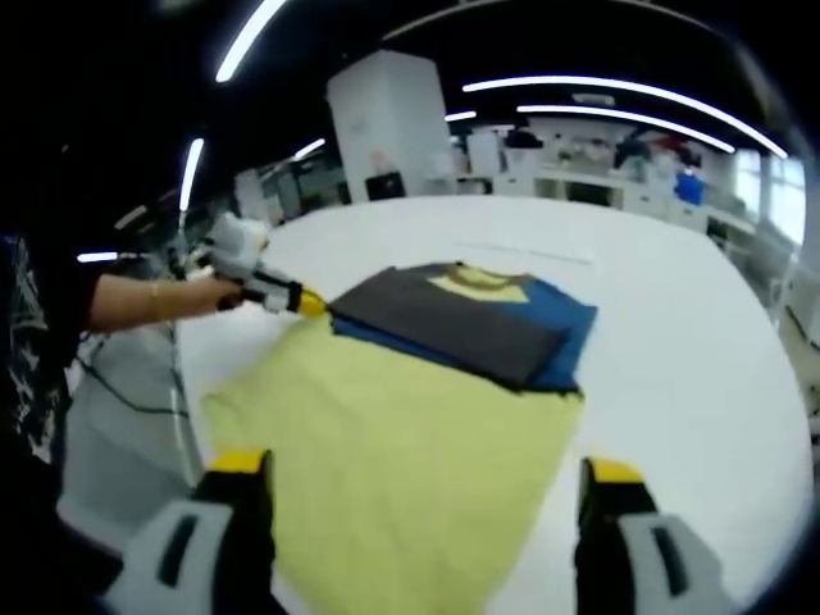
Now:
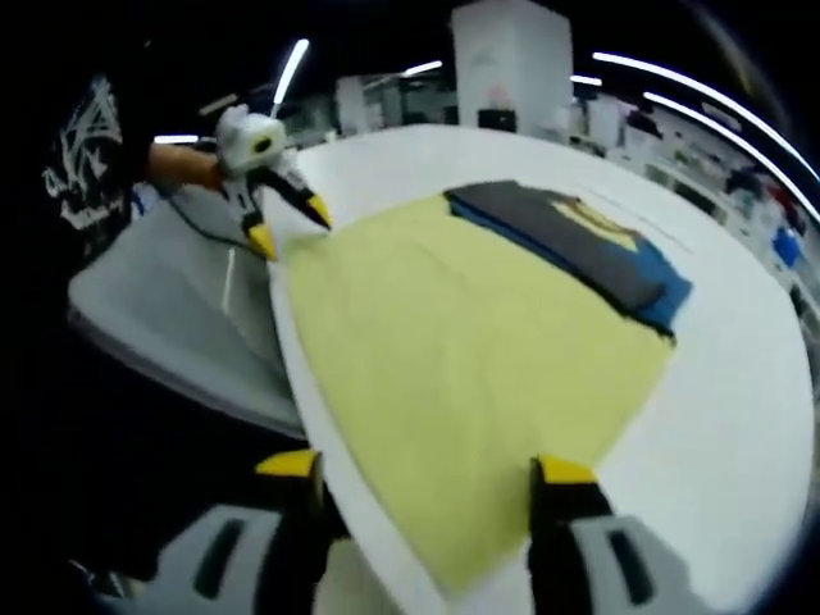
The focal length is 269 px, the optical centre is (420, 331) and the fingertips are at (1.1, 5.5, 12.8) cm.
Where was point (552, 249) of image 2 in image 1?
[434, 346]
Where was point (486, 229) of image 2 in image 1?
[369, 344]
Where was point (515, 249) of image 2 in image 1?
[399, 358]
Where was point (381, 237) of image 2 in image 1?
[277, 378]
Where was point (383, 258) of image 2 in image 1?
[280, 405]
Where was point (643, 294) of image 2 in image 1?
[537, 356]
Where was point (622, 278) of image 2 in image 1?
[511, 348]
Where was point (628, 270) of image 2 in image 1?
[518, 333]
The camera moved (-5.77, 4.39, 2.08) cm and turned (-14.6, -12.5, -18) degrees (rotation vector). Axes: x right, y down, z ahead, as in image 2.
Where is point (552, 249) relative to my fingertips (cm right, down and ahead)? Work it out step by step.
Same point in image 1: (434, 346)
Lens distortion: too large to triangulate
Depth: about 24.3 cm
Right of the camera: about 13.6 cm
Down from the camera: about -8.4 cm
Offset = (right, down, depth) - fingertips = (13.6, -8.4, 24.3) - (1.1, 5.5, 12.8) = (12.5, -13.9, 11.5) cm
Between the fingers? no
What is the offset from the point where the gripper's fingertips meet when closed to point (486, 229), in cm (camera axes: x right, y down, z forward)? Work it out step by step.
Same point in image 1: (369, 344)
Lens distortion: too large to triangulate
Depth: about 28.9 cm
Right of the camera: about 7.6 cm
Down from the camera: about -11.7 cm
Offset = (right, down, depth) - fingertips = (7.6, -11.7, 28.9) - (1.1, 5.5, 12.8) = (6.5, -17.2, 16.1) cm
Between the fingers? no
